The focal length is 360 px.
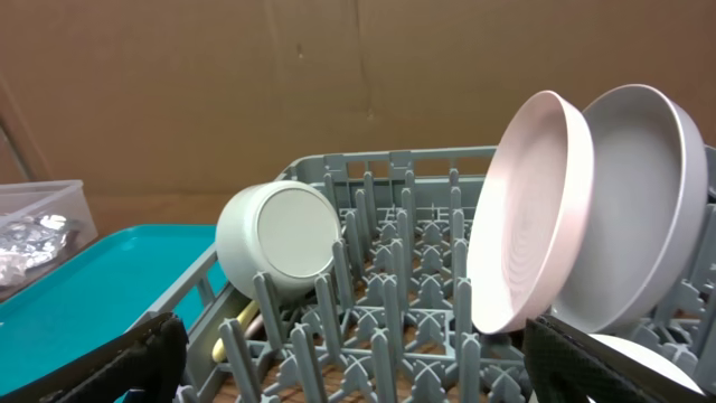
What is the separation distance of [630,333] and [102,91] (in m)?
0.892

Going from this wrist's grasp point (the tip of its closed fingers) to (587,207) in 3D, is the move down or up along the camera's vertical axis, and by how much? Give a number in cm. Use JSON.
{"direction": "up", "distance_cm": 3.1}

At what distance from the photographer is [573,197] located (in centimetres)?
19.3

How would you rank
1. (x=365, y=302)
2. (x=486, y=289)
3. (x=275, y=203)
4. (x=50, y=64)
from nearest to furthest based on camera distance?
(x=486, y=289), (x=275, y=203), (x=365, y=302), (x=50, y=64)

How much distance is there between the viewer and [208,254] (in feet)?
1.026

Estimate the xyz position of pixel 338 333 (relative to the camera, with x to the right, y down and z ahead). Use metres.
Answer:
(-0.014, 0.110, 0.300)

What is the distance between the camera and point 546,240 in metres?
0.253

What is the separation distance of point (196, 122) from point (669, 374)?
0.721 meters

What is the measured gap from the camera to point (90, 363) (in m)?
0.065

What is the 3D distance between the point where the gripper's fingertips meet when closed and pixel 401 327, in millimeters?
203

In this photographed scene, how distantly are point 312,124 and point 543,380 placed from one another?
0.580 meters

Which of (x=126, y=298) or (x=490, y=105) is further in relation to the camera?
(x=490, y=105)

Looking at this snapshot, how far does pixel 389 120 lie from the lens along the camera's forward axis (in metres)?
0.591

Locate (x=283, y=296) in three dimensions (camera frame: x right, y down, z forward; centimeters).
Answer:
(-6.2, 8.4, 31.7)

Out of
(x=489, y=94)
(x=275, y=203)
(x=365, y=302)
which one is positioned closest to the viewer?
(x=275, y=203)

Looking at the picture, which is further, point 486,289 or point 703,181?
point 486,289

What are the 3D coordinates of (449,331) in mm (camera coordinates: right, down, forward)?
(81, 113, 311)

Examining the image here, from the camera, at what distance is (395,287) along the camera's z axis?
0.868ft

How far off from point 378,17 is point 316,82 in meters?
0.139

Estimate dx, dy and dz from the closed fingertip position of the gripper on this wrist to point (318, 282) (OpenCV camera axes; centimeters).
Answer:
(-2.7, 2.8, 18.1)

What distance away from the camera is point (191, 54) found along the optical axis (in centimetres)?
62.8

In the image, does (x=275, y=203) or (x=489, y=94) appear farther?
(x=489, y=94)

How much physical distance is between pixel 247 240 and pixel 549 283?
0.712 feet

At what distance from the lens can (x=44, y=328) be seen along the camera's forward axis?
401mm

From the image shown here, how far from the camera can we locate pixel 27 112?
0.794m

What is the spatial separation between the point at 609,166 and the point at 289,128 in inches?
19.27

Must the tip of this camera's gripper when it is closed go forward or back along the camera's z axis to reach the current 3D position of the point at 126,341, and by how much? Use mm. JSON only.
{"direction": "back", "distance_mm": 21}
